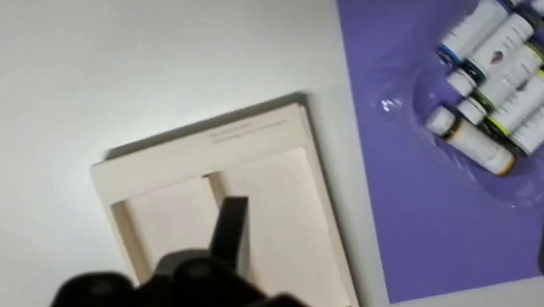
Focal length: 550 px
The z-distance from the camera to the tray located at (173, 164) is 46.0 cm.
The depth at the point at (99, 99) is 47.7 cm.
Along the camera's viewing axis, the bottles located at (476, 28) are 42.6 cm out.
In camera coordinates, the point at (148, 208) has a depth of 49.7 cm.
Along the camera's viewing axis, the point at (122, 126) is 48.2 cm out.
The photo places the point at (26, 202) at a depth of 50.0 cm.
